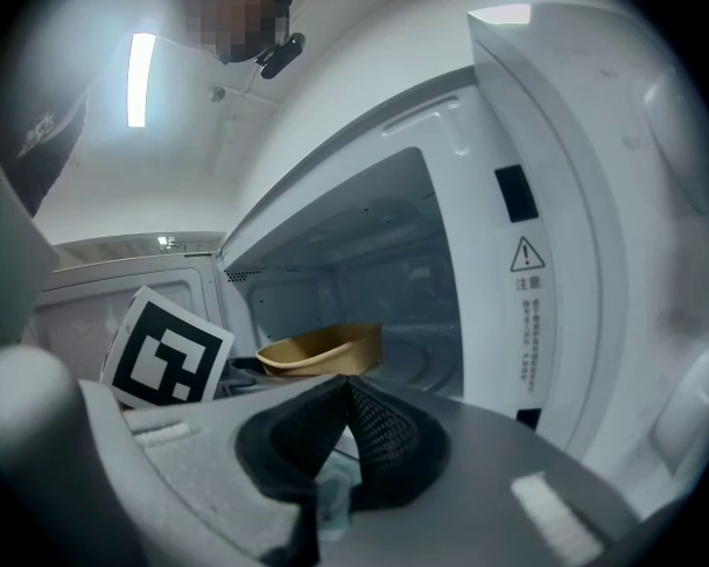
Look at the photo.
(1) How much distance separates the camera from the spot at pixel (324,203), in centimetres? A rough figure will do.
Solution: around 12 centimetres
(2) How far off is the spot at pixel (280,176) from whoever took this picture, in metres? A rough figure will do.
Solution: around 1.39 metres
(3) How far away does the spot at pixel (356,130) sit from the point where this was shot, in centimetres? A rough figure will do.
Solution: around 8 centimetres
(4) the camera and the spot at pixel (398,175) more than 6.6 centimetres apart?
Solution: yes
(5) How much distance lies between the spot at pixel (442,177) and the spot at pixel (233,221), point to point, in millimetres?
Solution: around 3099 millimetres
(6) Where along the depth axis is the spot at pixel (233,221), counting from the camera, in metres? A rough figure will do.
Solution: around 2.33 metres
